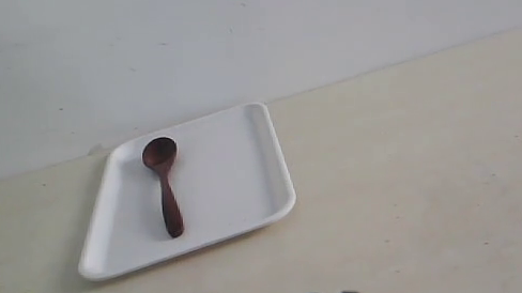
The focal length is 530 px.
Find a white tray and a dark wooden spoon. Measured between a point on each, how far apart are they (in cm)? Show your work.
White tray: at (231, 181), depth ≈ 53.7 cm
Dark wooden spoon: at (159, 153), depth ≈ 59.6 cm
Difference across the image ≈ 9.7 cm
Depth difference = 59.6 - 53.7 = 5.9 cm
Straight-line distance = √(difference across the image² + depth difference²) = √(9.7² + 5.9²) = 11.4 cm
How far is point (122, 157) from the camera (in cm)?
62.8
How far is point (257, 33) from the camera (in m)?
0.624
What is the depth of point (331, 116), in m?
0.608
